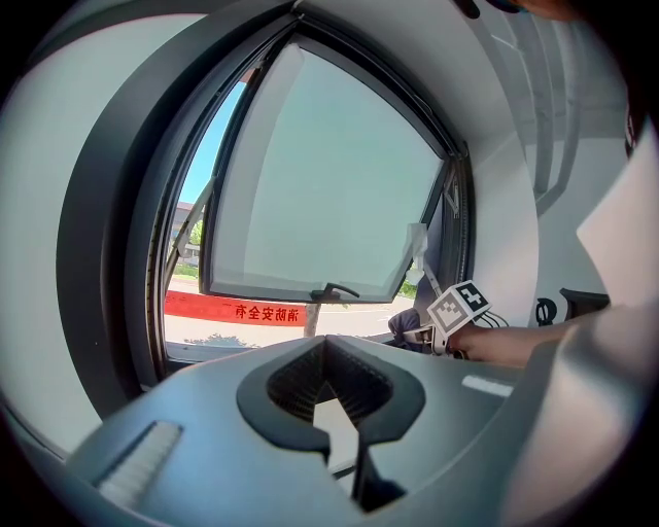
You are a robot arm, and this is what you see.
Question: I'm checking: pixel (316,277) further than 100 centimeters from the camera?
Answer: No

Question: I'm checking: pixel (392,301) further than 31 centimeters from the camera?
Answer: Yes

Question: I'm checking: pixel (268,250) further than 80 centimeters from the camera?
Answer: No

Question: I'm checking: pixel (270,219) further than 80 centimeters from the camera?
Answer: No

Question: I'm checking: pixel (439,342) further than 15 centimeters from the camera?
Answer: Yes

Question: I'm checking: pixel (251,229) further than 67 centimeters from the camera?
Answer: No

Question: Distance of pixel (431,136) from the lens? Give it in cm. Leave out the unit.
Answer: 45.6

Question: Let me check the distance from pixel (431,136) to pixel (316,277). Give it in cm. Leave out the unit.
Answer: 73.8

